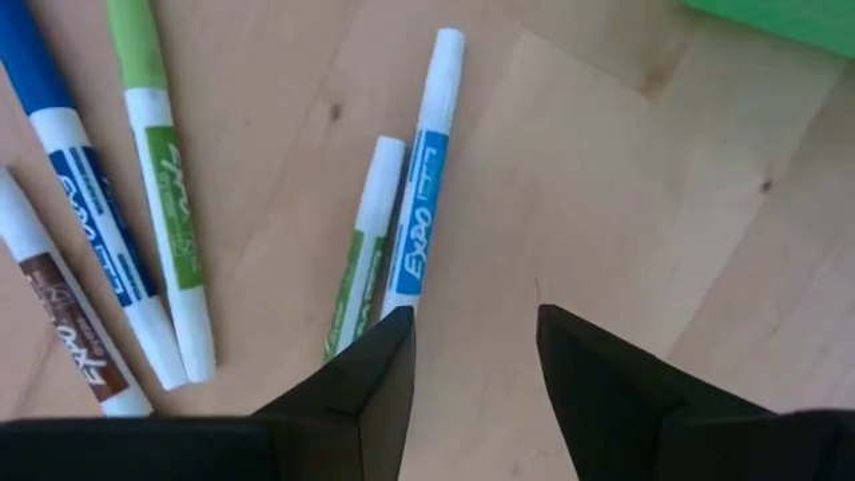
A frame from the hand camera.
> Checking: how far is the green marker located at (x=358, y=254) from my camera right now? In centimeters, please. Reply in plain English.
Roughly 12.4 cm.
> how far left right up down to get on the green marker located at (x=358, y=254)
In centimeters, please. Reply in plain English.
3.1 cm left and 1.0 cm up should do it.
